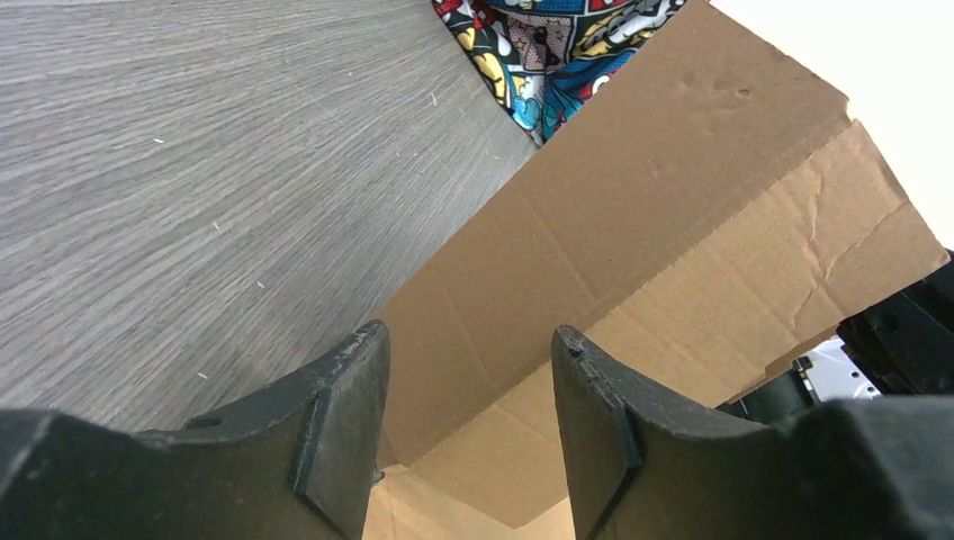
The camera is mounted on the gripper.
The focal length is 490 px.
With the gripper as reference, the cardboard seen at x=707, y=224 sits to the right.
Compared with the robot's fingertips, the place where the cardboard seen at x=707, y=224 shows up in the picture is higher.
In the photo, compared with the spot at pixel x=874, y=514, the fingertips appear higher.
